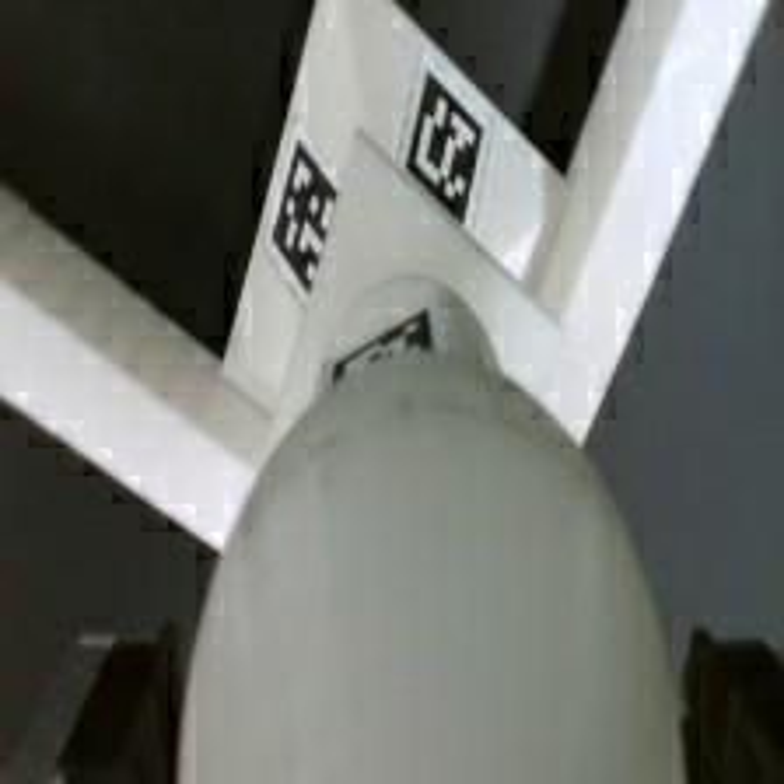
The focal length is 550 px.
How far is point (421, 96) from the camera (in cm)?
16.2
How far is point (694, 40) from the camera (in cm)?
14.8
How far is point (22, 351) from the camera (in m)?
0.157
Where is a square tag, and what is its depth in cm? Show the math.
Position in the image: (446, 148)
Edges: (409, 135), (484, 149)
Span in the image = √((484 − 409)² + (149 − 135)²) = 76 px
True span ≈ 2.4 cm
Distance from the camera = focal length × true span / span in the image = 550 × 2.4 / 76 = 17.4 cm
